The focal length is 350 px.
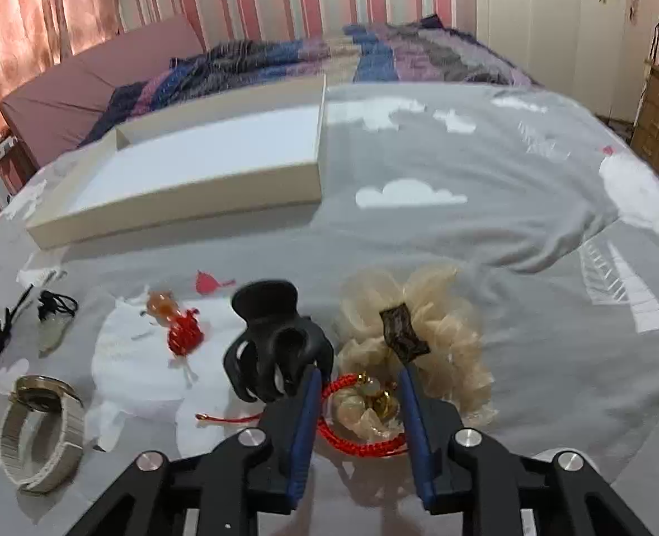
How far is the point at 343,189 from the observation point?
0.27 meters

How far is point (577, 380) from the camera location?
0.13 m

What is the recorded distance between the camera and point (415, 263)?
0.665 ft

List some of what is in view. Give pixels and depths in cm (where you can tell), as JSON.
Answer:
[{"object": "cream scrunchie", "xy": [430, 330], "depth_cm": 13.3}, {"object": "red cord bracelet", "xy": [357, 430]}]

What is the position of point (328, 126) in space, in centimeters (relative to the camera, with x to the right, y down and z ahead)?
(-0.3, -15.3, 35.2)

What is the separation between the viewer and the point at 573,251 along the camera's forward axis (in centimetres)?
19.2

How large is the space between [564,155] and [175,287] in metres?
0.36

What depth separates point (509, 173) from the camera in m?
0.26

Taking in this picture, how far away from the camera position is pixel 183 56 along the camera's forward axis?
87.81 inches

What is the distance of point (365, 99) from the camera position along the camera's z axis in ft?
1.31

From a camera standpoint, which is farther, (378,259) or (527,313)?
(378,259)

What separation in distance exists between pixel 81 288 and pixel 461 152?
0.35m

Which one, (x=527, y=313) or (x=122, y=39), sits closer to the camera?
(x=527, y=313)

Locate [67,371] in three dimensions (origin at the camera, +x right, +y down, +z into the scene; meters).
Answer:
(-0.181, 0.067, 0.178)

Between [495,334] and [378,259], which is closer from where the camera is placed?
[495,334]

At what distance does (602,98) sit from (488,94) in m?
2.58

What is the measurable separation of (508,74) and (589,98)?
1.67 metres

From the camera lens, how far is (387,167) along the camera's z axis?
28.0cm
